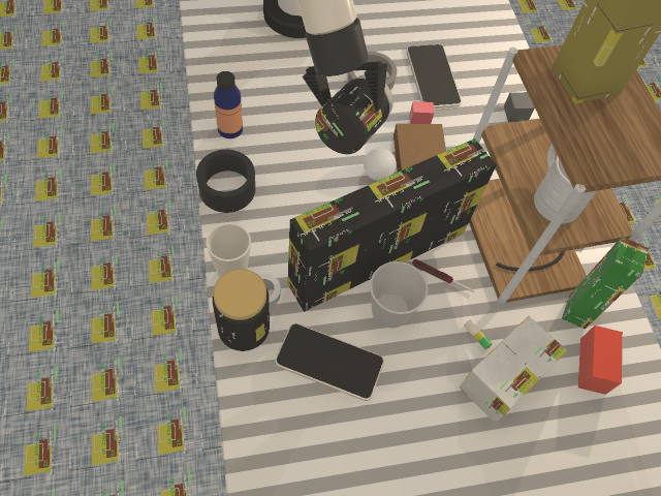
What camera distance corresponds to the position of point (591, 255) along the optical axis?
1134mm

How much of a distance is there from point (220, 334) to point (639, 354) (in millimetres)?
653

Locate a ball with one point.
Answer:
[379,163]

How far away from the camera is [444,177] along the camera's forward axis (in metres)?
0.947

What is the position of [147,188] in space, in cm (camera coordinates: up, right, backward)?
(18.0, -55.4, -201.9)

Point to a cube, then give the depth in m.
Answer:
(518, 106), 1.235 m

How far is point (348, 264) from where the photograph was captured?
0.980 m

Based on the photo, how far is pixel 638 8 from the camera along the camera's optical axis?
2.388ft

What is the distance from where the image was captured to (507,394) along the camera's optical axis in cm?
92.3

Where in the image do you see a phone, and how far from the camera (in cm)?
[329,362], 99.9 cm

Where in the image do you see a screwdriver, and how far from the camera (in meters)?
[437,273], 1.082 meters

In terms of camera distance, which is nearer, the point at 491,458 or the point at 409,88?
the point at 491,458

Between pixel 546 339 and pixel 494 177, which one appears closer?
pixel 546 339

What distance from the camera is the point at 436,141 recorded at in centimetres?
118.8

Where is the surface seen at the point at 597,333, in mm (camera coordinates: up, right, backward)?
(-128, 401, -1003)

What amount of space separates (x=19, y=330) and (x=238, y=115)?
39.82 inches

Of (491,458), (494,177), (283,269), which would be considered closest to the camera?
(491,458)

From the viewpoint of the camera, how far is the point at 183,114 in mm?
2169

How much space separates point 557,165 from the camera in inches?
35.11

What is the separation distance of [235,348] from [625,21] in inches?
26.22

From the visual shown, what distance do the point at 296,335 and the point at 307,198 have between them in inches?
10.04
